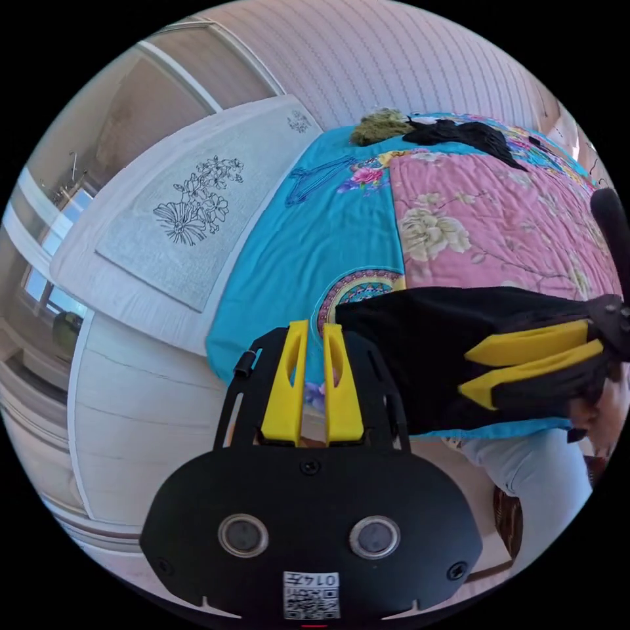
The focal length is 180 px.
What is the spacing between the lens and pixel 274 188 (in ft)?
2.860

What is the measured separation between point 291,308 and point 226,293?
1.018 feet

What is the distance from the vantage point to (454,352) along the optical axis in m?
0.277

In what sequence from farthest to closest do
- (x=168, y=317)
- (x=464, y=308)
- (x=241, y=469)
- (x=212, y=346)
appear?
(x=212, y=346), (x=168, y=317), (x=464, y=308), (x=241, y=469)

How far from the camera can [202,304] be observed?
0.588m

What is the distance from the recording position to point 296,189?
87.1 centimetres

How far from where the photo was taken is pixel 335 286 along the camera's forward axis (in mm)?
496

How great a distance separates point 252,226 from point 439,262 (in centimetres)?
77.5

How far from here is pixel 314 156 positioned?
1057 mm

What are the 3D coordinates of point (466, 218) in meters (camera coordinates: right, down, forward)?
(0.434, -0.300, 0.394)

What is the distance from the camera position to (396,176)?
0.611 meters

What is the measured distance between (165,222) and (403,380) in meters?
0.827

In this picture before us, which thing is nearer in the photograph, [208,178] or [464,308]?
[464,308]

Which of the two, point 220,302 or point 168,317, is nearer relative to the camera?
point 168,317

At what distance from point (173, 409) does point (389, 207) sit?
1.226m

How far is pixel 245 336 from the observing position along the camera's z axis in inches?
21.33

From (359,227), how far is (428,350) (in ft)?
1.471

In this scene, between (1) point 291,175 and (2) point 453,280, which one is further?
(1) point 291,175

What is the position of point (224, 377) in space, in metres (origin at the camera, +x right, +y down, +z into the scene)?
(-0.340, 0.204, 0.595)

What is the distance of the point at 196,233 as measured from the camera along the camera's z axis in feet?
1.804

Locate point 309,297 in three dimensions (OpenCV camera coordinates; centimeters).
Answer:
(-2.9, -6.4, 51.7)

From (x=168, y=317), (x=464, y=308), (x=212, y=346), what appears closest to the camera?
(x=464, y=308)

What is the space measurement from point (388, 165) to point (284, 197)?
1.868 feet
